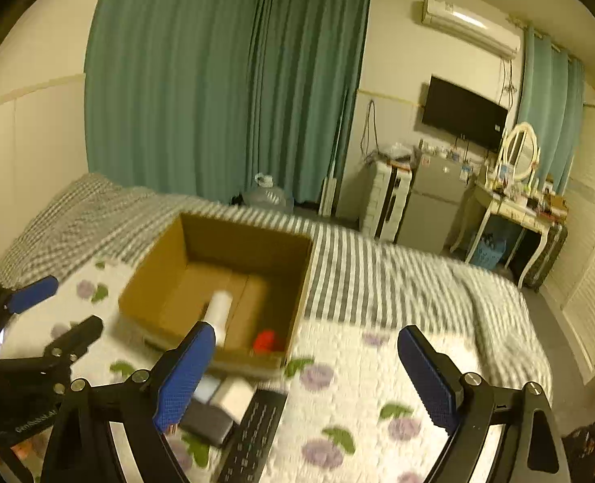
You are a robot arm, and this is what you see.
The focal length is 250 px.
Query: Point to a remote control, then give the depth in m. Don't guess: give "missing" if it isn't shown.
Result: (253, 442), 0.21 meters
